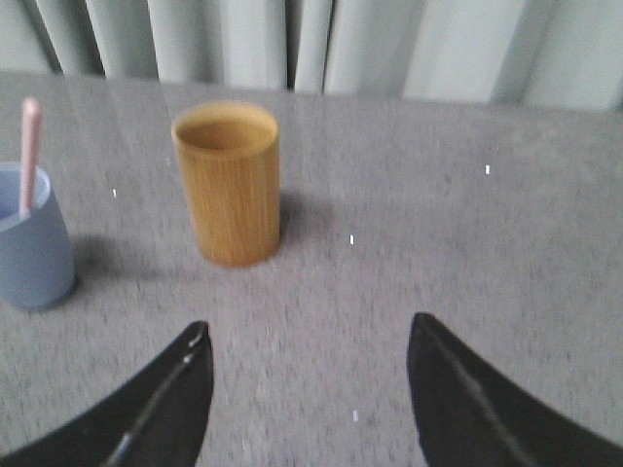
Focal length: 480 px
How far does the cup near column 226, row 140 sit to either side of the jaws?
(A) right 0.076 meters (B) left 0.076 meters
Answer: B
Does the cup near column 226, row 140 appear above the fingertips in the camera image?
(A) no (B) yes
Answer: B
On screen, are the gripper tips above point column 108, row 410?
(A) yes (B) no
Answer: A
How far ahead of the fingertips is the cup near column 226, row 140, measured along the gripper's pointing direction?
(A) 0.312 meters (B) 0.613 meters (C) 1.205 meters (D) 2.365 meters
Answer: A
